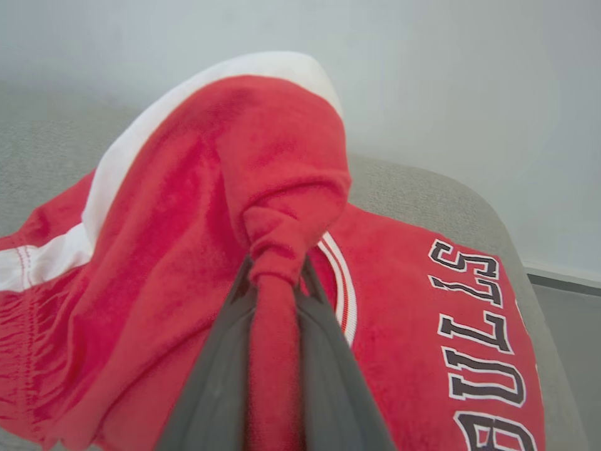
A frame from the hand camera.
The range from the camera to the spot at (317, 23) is 36.7 centimeters.
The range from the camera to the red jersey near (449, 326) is 19.5 centimeters.
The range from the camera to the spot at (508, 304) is 22.7 centimeters.
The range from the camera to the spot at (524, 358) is 20.0 centimeters.
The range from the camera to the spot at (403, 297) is 19.6 centimeters.
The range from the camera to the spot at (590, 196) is 51.2 centimeters.
